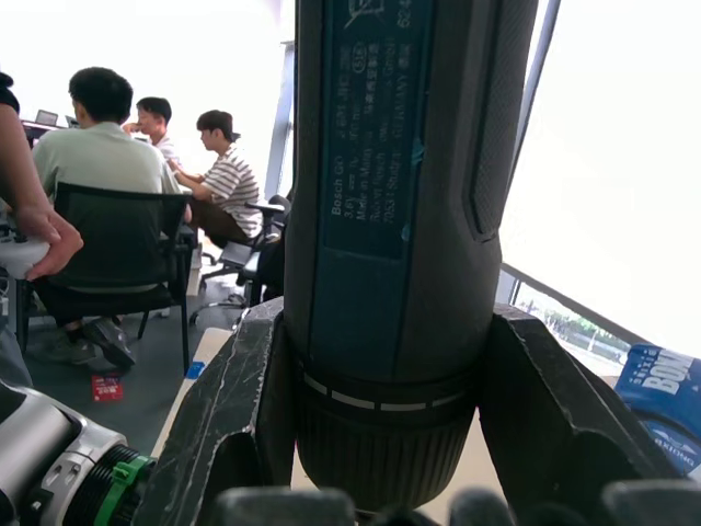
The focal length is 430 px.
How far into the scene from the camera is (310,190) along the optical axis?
66mm

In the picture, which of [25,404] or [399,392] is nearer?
[399,392]

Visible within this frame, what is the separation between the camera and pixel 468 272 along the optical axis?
67 millimetres

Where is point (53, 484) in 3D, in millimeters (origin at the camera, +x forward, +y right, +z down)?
(239, -167, 125)

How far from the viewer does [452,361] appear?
73 mm

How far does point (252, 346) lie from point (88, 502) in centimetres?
24.5

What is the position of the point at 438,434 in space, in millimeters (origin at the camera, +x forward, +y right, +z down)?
(78, 16, 32)

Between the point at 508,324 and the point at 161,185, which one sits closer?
the point at 508,324

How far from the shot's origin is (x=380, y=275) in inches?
2.58

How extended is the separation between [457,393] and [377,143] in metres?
0.04

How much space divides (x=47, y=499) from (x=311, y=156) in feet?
0.91

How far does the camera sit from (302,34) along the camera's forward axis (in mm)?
61

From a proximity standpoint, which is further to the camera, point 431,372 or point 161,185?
point 161,185

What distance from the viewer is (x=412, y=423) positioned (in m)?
0.07

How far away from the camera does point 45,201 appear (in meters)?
0.59

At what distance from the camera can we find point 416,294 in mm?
66

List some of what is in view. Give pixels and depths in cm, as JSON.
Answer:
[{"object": "screwdriver", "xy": [394, 219], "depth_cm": 6.3}]
